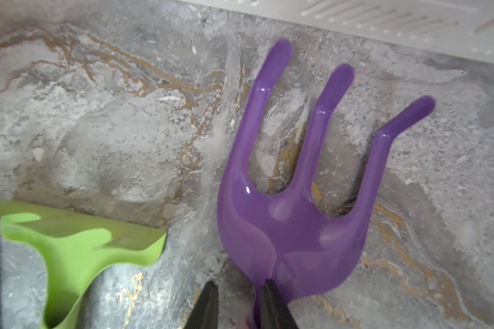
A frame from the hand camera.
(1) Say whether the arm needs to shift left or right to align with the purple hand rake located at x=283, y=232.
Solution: right
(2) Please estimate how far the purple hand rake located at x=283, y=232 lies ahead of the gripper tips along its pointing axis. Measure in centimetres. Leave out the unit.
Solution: 1.5
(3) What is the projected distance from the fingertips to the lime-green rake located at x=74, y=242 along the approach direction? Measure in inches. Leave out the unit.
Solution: 0.4
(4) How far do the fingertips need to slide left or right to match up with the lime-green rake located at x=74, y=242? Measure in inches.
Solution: 2.9 to the left
